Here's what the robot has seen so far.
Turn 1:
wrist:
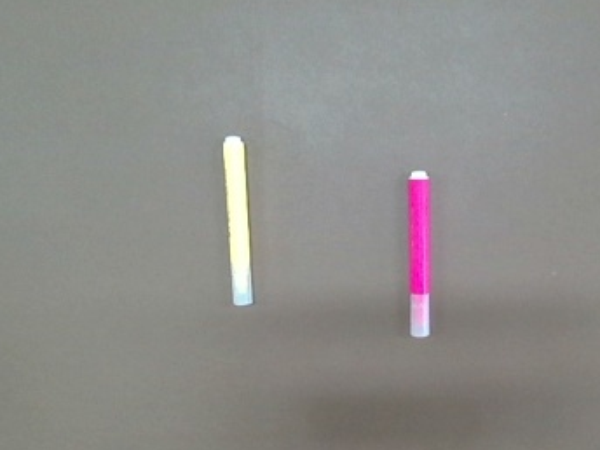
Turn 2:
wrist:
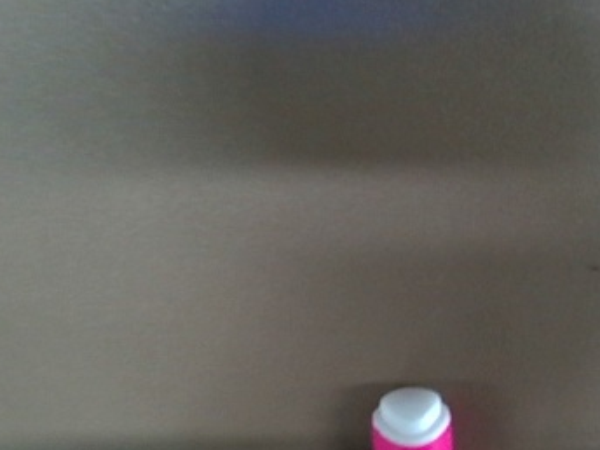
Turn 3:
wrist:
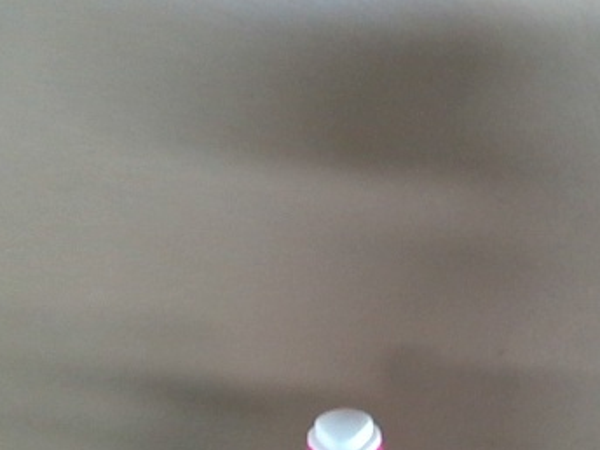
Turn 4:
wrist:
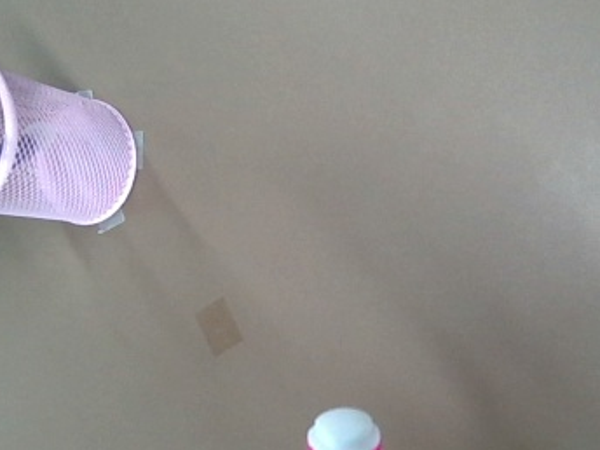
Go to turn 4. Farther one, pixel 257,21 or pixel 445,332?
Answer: pixel 257,21
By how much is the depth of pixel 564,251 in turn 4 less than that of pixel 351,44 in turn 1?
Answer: 0.204 m
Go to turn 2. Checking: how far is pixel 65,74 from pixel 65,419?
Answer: approximately 0.072 m
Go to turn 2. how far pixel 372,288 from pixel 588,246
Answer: approximately 0.041 m
